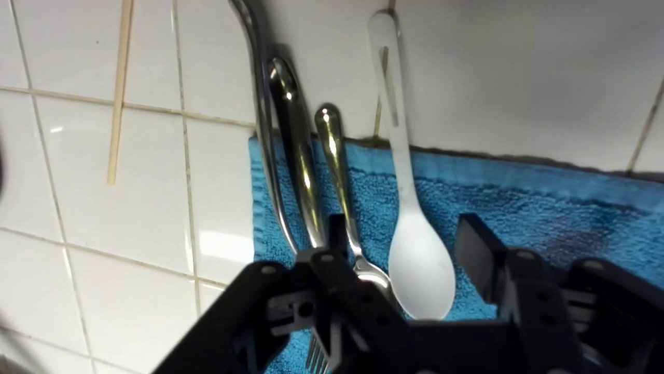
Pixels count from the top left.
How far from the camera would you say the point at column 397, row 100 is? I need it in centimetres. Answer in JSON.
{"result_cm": 17.7}
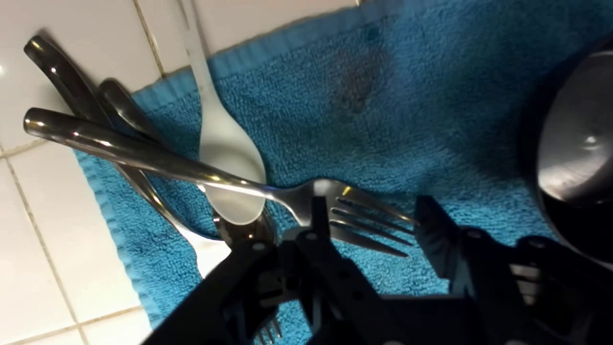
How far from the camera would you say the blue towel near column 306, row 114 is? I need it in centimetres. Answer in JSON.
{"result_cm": 17.7}
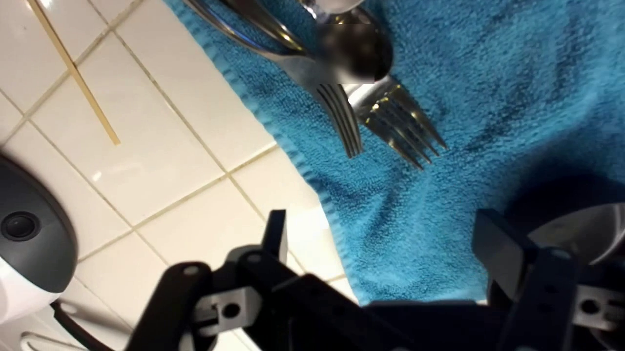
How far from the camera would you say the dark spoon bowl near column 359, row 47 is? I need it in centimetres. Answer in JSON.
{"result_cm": 17.5}
